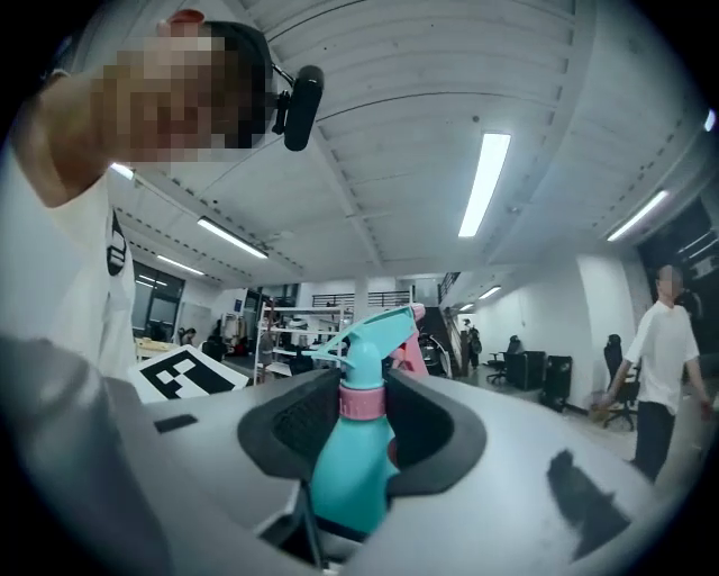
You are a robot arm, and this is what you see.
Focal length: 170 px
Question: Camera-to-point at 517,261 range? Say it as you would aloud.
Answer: two hundred eighty-four centimetres

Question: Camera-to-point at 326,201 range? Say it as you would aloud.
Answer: two hundred two centimetres

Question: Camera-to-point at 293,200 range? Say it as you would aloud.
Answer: one hundred ninety-seven centimetres

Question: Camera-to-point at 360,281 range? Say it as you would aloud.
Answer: three hundred seventy-one centimetres

